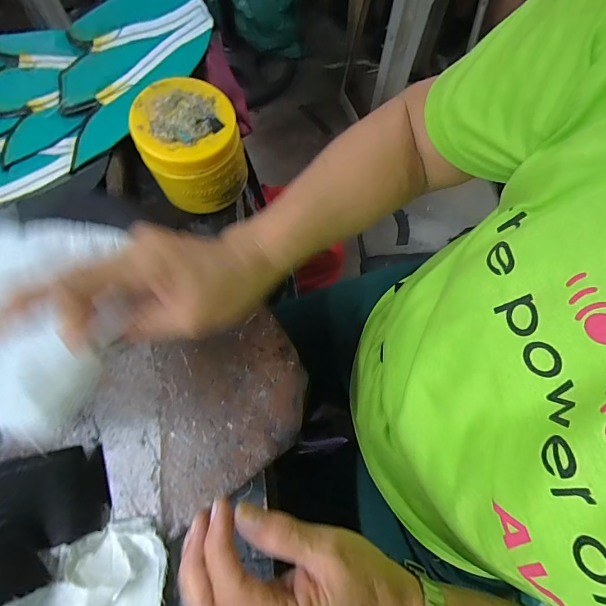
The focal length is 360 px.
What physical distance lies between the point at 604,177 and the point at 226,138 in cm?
28.2

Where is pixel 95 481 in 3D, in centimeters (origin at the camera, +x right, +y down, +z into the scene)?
(-17.2, 14.8, 30.1)

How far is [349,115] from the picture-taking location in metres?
1.38

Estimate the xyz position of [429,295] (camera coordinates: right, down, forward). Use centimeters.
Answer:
(10.8, -0.6, 30.9)

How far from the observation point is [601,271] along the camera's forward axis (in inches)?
6.62

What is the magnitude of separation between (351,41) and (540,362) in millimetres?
1620

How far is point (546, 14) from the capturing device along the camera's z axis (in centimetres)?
18.5

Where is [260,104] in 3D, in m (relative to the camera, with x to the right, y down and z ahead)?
(-0.165, -0.765, 1.397)

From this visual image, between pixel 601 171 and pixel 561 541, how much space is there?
18.2cm

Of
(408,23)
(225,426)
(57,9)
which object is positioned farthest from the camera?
(57,9)

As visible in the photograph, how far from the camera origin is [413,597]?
229 mm

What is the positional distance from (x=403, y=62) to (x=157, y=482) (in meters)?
1.15

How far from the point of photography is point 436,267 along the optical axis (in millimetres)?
322

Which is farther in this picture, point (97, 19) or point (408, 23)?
point (408, 23)

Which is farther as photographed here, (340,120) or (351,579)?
(340,120)

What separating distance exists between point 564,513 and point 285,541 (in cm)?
14.6

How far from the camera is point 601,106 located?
161mm

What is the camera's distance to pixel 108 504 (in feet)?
0.98

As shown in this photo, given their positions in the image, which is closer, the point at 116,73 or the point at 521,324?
the point at 521,324

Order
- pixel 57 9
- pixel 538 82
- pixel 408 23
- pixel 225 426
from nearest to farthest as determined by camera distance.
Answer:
pixel 538 82
pixel 225 426
pixel 408 23
pixel 57 9

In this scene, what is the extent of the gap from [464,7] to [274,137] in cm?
74.5

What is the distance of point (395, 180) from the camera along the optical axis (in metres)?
0.30

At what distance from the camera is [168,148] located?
12.64 inches
